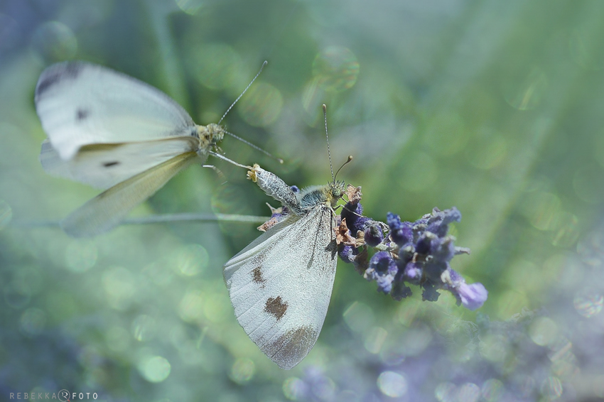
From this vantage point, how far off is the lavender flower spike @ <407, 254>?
Around 62 millimeters
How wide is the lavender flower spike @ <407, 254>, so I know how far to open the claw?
Around 15 millimeters
